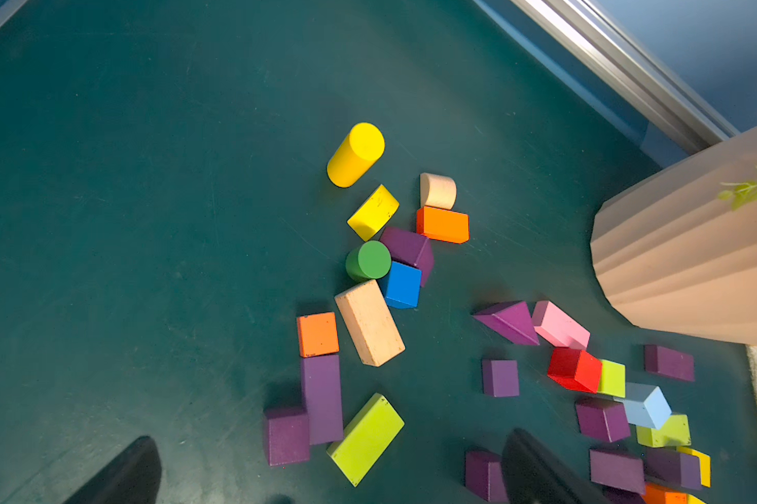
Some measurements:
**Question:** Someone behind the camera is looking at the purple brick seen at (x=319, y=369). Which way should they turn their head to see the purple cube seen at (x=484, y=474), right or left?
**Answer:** right

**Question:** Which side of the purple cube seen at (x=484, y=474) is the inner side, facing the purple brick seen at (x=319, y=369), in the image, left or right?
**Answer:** left

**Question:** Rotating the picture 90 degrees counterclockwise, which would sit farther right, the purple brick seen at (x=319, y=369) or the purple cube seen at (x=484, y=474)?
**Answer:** the purple cube

